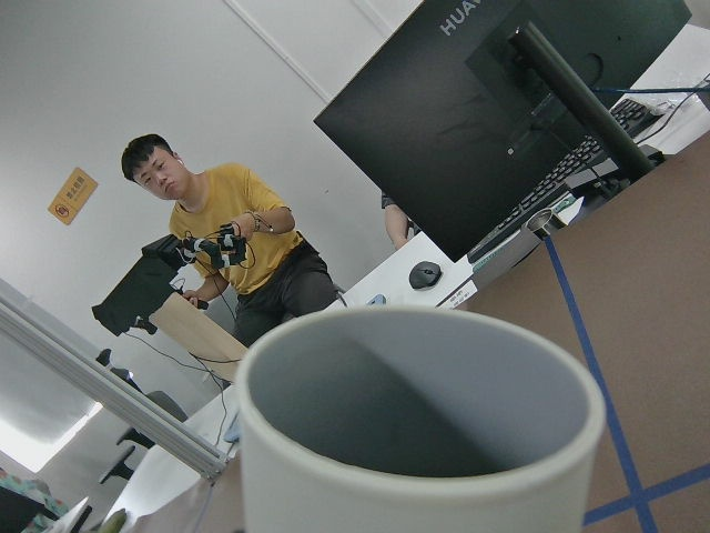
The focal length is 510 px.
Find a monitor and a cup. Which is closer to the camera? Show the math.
Monitor: at (442, 113), depth ≈ 74.3 cm
Cup: at (393, 419), depth ≈ 15.2 cm
Depths: 15.2 < 74.3
Answer: cup
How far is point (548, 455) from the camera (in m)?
0.12
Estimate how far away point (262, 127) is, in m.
2.68
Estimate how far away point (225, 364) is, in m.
1.77
